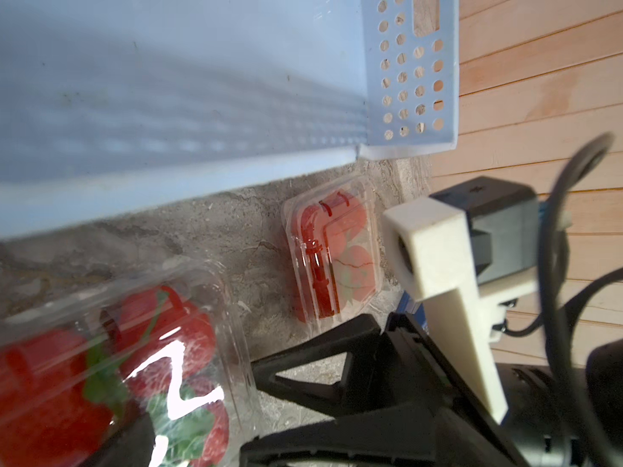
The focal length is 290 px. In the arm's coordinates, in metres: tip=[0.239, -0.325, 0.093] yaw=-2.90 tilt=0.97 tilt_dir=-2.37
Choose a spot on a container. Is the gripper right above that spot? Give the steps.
Container: at (7, 405)
Going straight down, the gripper lands at: (211, 385)
Offset right in the picture: about -0.061 m
Offset up in the picture: about 0.013 m, after correcting for the viewing angle (in raw pixels, the point is below the landing spot)
Picture right, in the arm's axes = (cos(yaw), sin(yaw)) = (cos(-2.90), sin(-2.90)) = (-0.971, -0.239)
Picture up, in the arm's axes = (-sin(yaw), cos(yaw)) = (0.239, -0.971)
Move = offset right * picture right + offset up * picture up = -0.061 * (-0.971, -0.239) + 0.013 * (0.239, -0.971) = (0.062, 0.002) m
Target = tip + move = (0.239, -0.325) + (0.062, 0.002) = (0.301, -0.323) m
Distance to move = sqrt(0.062^2 + 0.002^2) = 0.062 m
Lined up (within 0.02 m)? 0.062 >= 0.02, so no
